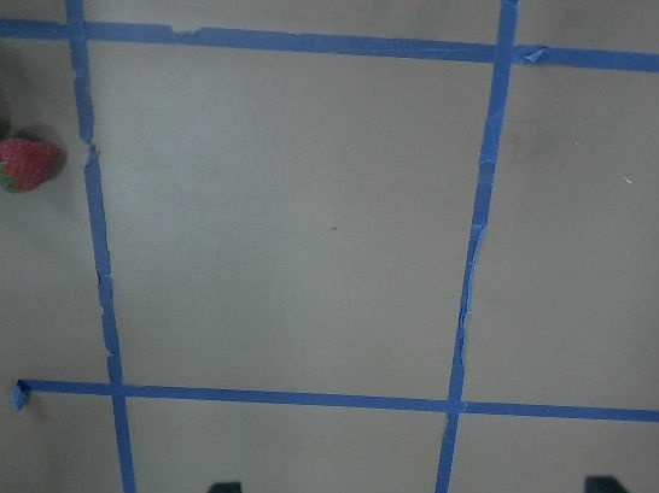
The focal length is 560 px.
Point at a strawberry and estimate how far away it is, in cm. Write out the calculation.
Position in the image: (23, 163)
Endpoints: (22, 139), (22, 191)
Size in the image = 191 - 139 = 52 px
Physical size ≈ 3.0 cm
Distance = focal length * physical size / size in the image = 560 * 3.0 / 52 = 32.3 cm
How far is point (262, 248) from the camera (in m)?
0.365
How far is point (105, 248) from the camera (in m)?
0.365
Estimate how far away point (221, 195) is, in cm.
35.2
